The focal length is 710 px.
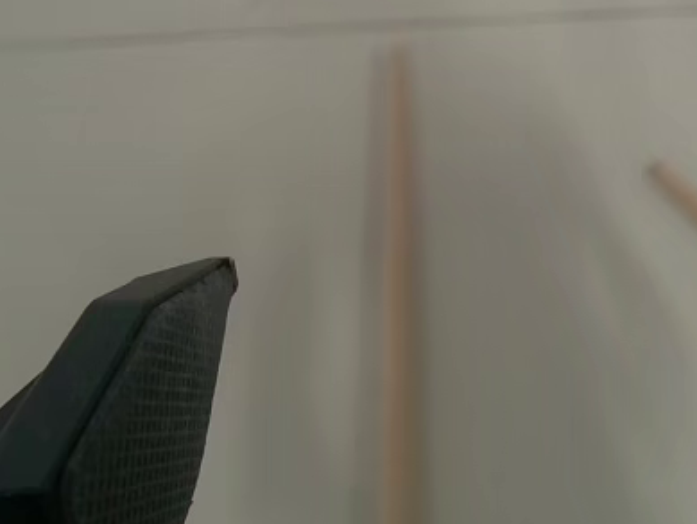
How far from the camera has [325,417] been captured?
0.504 ft

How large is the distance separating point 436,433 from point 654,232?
0.254ft

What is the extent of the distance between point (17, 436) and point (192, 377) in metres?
0.027

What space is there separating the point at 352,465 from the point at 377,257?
0.050 metres

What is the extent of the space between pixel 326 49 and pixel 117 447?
0.503 feet

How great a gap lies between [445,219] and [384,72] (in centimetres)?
4.9

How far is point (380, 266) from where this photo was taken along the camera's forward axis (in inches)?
6.75

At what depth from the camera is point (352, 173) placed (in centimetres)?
18.3

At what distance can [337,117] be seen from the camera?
7.48 inches

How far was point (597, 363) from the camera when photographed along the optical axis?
0.158 m

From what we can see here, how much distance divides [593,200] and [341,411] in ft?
0.278

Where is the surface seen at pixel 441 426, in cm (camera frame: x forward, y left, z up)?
(15.3, -2.0, -3.5)

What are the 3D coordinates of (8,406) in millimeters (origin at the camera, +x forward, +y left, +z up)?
(73, 33, -14)

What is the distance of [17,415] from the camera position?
0.066m

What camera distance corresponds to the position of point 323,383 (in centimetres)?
15.8

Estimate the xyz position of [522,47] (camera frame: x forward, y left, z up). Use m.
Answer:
(0.199, -0.051, 0.062)

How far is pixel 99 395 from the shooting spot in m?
0.067

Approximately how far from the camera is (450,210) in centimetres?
17.8

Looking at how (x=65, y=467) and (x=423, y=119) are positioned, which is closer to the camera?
(x=65, y=467)
